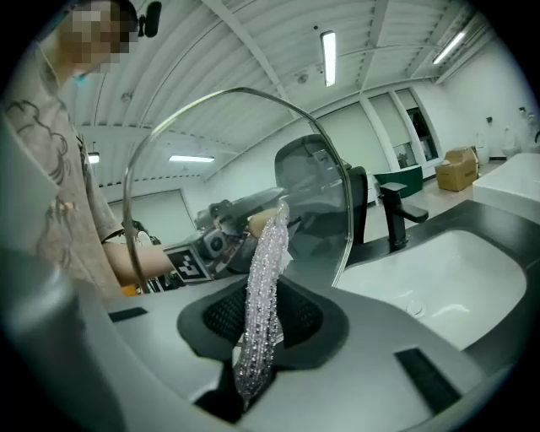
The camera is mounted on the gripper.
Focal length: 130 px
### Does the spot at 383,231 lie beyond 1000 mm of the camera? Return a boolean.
True

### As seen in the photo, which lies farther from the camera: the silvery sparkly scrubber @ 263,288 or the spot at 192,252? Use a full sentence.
From the camera's viewpoint, the farther of the silvery sparkly scrubber @ 263,288 and the spot at 192,252 is the spot at 192,252.

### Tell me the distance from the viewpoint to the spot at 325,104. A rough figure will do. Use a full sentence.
The estimated depth of the spot at 325,104 from the camera is 2462 mm.

